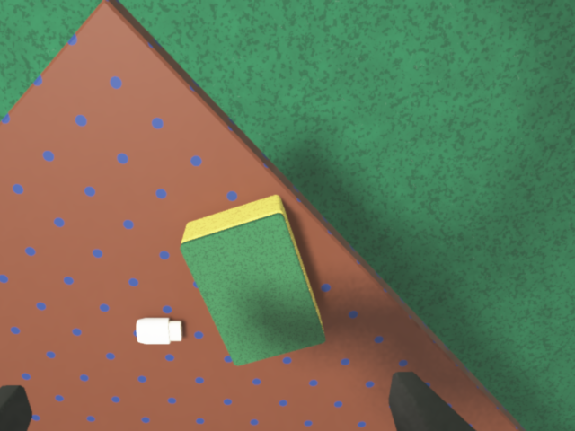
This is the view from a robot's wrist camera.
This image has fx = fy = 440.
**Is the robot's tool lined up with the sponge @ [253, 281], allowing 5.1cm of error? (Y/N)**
N

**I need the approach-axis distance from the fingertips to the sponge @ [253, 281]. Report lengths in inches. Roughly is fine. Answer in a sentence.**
Projected onto the approach axis, the distance from the fingertips to the sponge @ [253, 281] comes to 6in.

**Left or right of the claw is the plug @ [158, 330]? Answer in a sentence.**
To bring the tool in line with the plug @ [158, 330], nudge it left.

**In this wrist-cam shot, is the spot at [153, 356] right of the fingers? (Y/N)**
N

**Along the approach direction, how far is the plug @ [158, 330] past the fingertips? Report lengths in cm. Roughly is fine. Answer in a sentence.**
Moving straight along its axis, the tool tip reaches the level of the plug @ [158, 330] after 19cm.

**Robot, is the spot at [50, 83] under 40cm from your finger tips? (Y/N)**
Y

